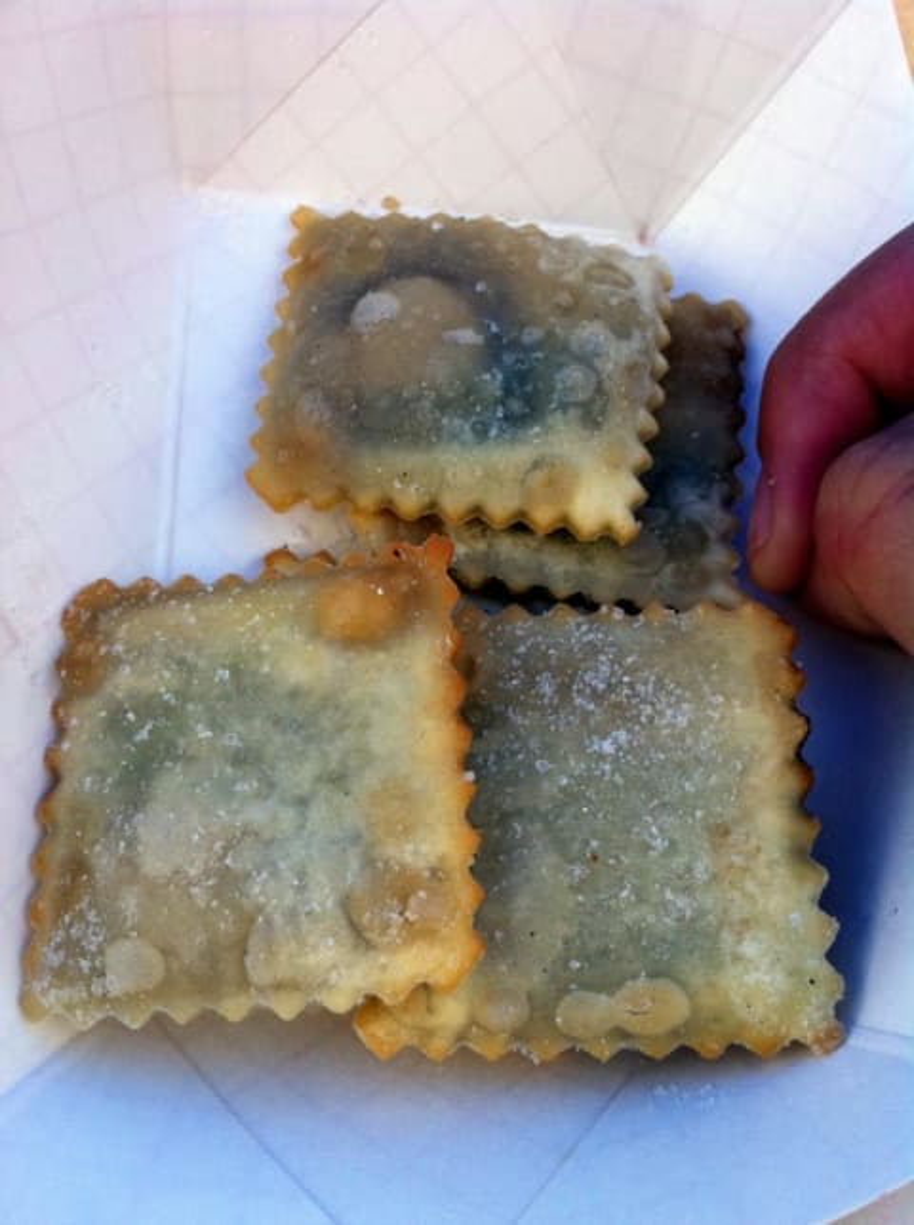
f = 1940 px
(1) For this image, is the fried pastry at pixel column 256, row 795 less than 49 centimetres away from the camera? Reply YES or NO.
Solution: YES
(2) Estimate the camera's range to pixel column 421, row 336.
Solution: approximately 26.7 centimetres
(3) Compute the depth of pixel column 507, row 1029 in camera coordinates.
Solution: approximately 23.3 centimetres
